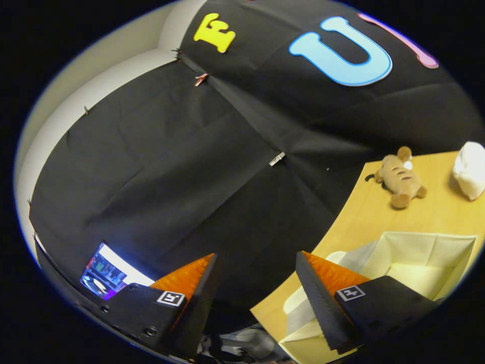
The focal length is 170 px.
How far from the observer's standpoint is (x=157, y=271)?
0.689 metres

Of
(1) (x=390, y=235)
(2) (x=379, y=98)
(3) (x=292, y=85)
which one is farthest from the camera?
(3) (x=292, y=85)

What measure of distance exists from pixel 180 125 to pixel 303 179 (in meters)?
0.794

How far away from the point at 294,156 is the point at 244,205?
0.431 metres

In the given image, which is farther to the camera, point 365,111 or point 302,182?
point 302,182

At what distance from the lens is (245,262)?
2.627 ft

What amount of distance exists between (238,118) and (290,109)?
1.026 ft

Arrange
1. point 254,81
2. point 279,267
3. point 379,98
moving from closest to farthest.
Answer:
point 379,98
point 254,81
point 279,267

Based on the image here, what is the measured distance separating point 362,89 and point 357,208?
506mm

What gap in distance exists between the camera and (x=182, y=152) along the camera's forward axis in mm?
808

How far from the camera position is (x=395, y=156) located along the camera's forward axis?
395 mm

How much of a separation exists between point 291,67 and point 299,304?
94.9 centimetres

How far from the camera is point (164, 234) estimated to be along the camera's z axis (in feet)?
2.423

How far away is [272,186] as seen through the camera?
901 millimetres

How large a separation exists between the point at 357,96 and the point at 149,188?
40.64 inches

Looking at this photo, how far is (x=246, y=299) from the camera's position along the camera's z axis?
0.754 meters

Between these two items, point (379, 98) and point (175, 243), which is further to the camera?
point (175, 243)

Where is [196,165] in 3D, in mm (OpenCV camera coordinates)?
(-235, -97, 824)

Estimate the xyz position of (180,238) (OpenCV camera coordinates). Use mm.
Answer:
(-318, 322, 757)

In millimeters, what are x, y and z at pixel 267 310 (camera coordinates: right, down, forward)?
(66, 451, 356)

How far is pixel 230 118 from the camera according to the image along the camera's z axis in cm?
90.9

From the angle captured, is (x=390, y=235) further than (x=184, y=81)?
No

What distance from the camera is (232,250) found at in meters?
0.801
